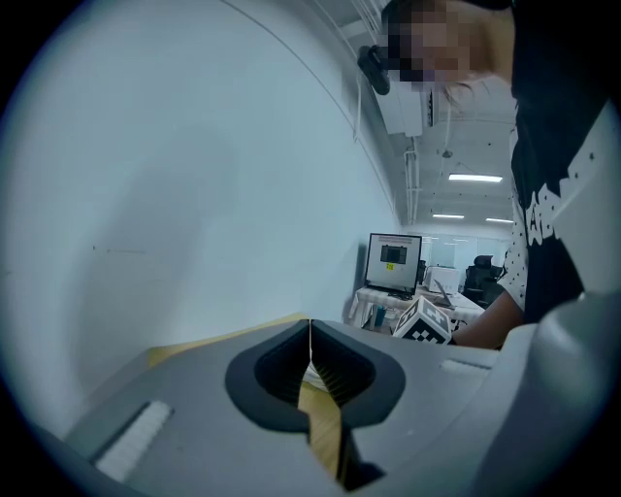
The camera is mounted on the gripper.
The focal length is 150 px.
Give me the range from the camera to the monitor @ (394, 261).
Answer: roughly 1.077 metres
Checking: how far is the spot at (301, 132) from my camera right now?
Answer: roughly 0.593 metres
Can you tell if the spot at (296, 215) is closer to the camera than the spot at (212, 231)?
Answer: no
